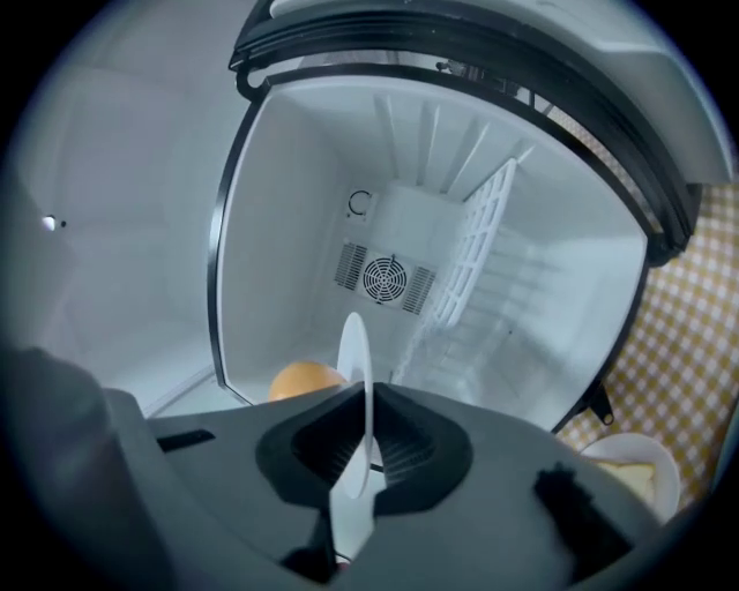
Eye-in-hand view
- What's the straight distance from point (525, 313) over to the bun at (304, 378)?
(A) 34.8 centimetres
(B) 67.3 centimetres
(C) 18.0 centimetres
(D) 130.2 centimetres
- (A) 34.8 centimetres
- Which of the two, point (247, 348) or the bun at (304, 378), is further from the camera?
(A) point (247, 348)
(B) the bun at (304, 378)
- (A) point (247, 348)
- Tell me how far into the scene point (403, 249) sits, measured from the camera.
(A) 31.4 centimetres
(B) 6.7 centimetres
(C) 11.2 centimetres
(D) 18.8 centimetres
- (A) 31.4 centimetres
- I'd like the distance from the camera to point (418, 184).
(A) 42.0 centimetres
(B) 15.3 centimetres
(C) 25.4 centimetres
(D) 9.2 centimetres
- (C) 25.4 centimetres
